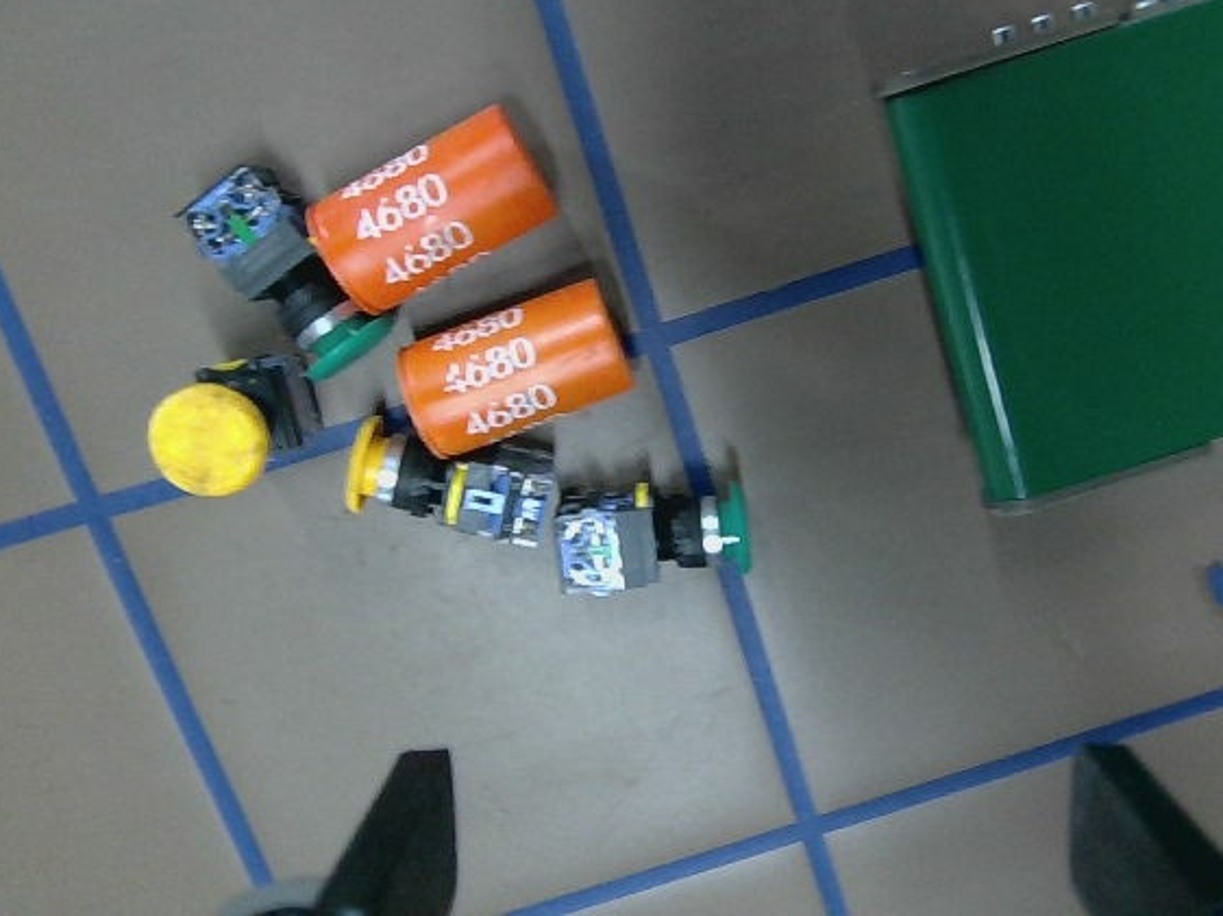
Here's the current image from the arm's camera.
(1) When handing tools across in bottom-to-top image order, which of the yellow-capped button at pixel (207, 436) or the orange cylinder at pixel (458, 196) passes over last?
(a) the orange cylinder (b) the yellow-capped button
Solution: a
(2) A scanner reads this picture one horizontal line at a time, beginning with the bottom line. Which of the orange cylinder at pixel (458, 196) or the yellow-capped button at pixel (207, 436) does it reach first?
(a) the orange cylinder (b) the yellow-capped button
Solution: b
(3) If the orange cylinder at pixel (458, 196) and the yellow-capped button at pixel (207, 436) traded places, would the yellow-capped button at pixel (207, 436) end up to the right or left of the orange cylinder at pixel (458, 196)?
(a) right (b) left
Solution: a
(4) Putting the yellow-capped button at pixel (207, 436) and the orange cylinder at pixel (458, 196) in a lunchbox without changing their sideways order in the image, on which side does the yellow-capped button at pixel (207, 436) end up: left or right?
(a) right (b) left
Solution: b
